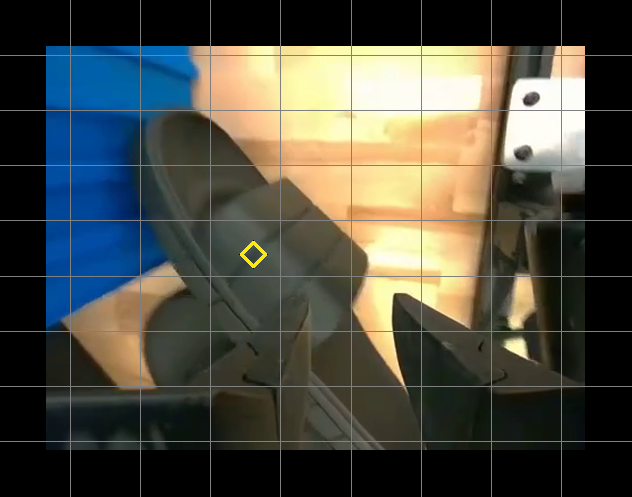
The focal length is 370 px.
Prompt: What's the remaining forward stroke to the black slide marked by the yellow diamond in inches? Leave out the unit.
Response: 2.7

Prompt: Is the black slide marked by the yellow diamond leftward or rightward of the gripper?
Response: left

